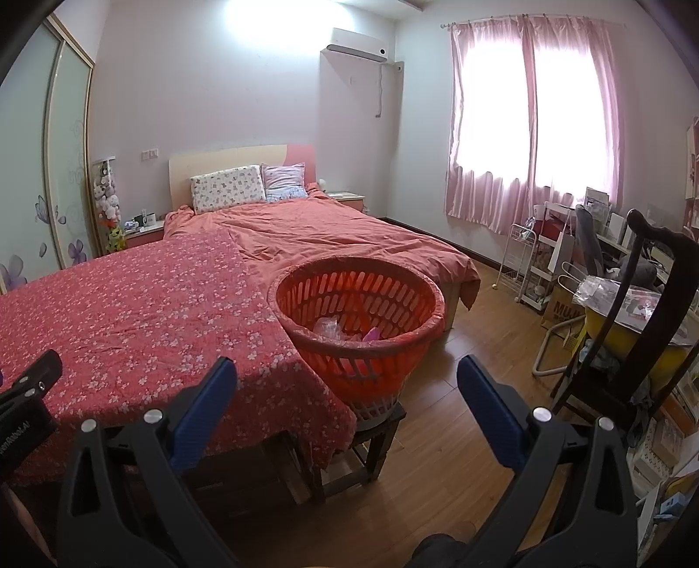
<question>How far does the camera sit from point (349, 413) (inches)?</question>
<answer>~11.6 inches.</answer>
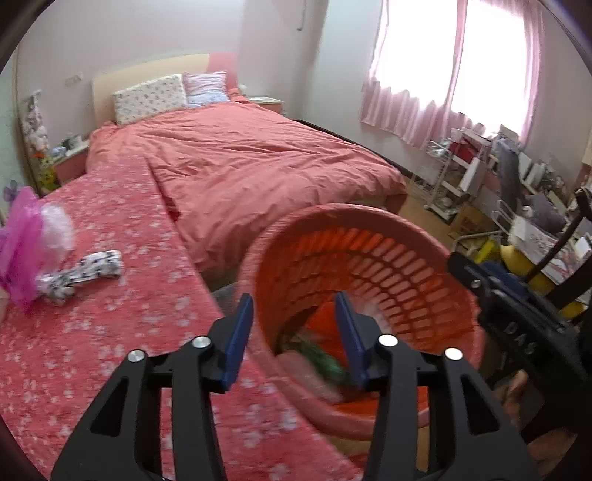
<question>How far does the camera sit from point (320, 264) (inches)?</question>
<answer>~13.8 inches.</answer>
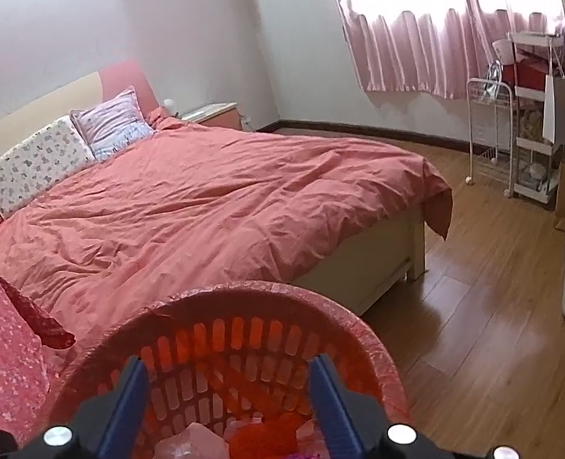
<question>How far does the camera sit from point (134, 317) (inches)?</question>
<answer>~12.1 inches.</answer>
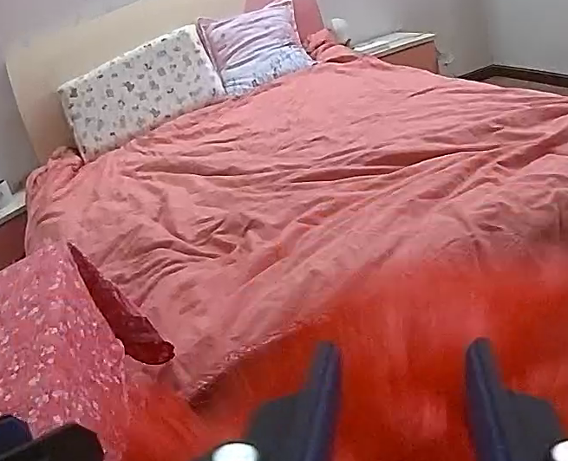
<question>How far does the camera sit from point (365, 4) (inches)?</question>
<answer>~102.9 inches.</answer>
